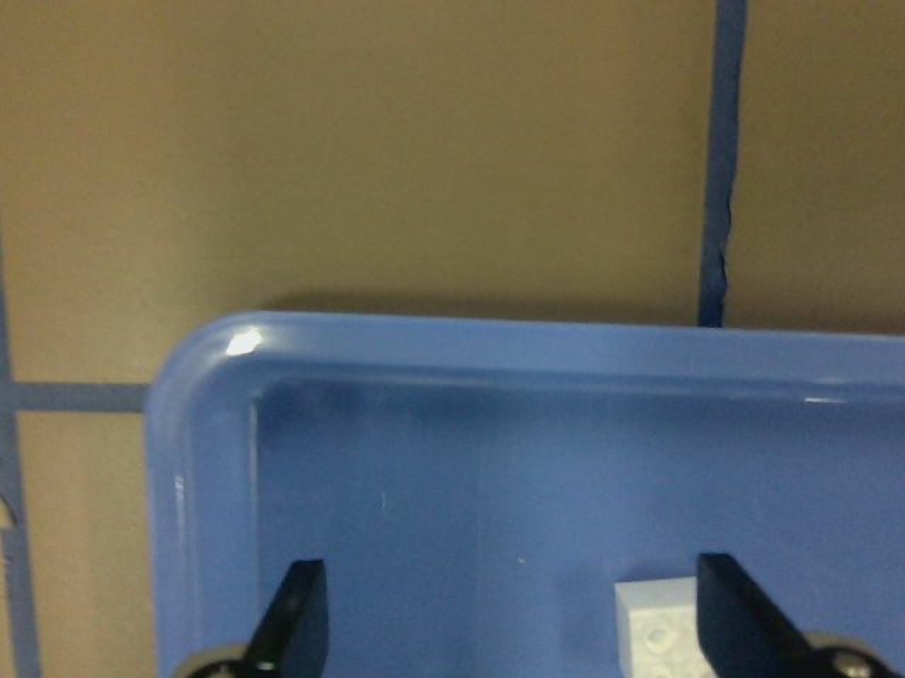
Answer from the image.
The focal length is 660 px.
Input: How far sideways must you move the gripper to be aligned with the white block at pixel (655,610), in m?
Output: right: 0.051 m
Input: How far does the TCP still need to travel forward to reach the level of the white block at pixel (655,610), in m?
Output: 0.048 m
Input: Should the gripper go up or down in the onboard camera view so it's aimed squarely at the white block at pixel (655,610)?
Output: down
